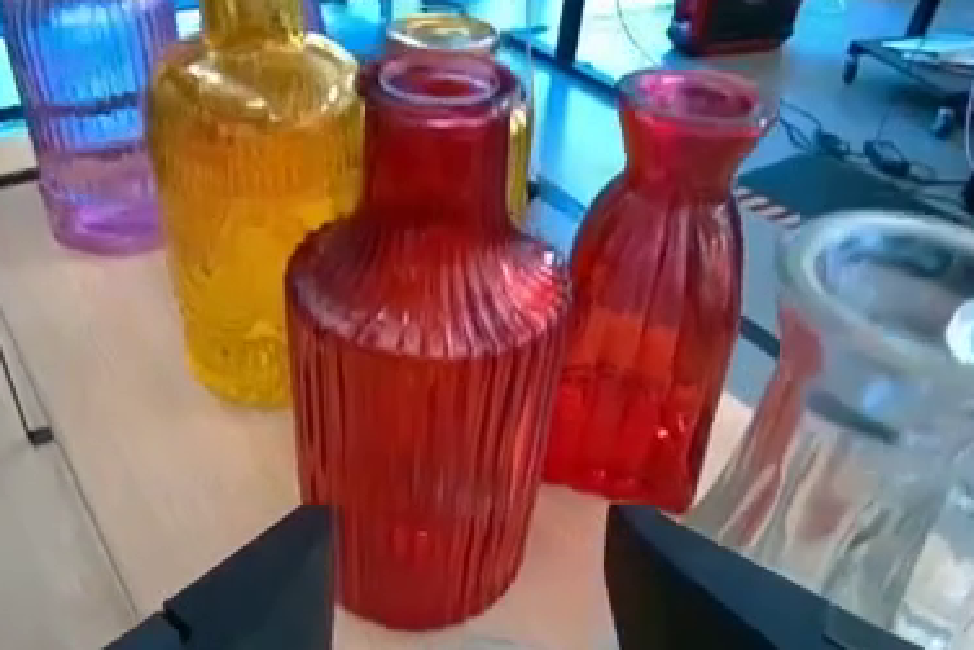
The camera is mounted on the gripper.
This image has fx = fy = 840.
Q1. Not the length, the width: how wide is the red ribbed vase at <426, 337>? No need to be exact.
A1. Approximately 6 cm.

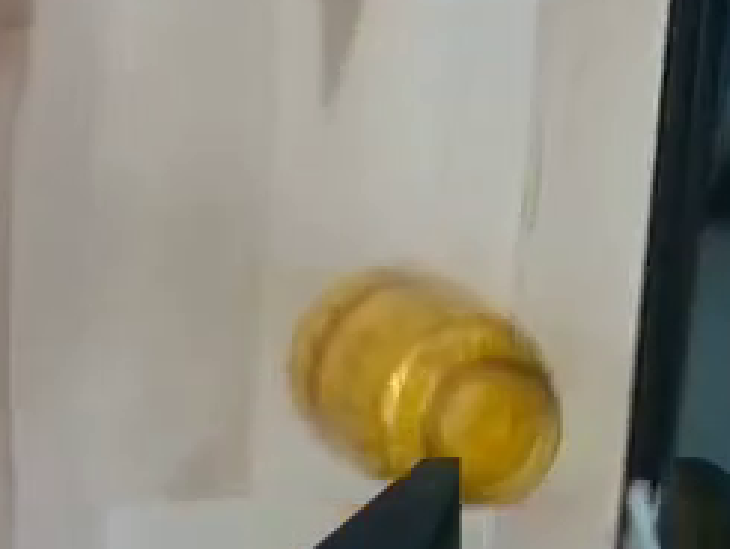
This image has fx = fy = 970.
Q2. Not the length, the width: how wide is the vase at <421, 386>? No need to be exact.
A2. Approximately 5 cm.

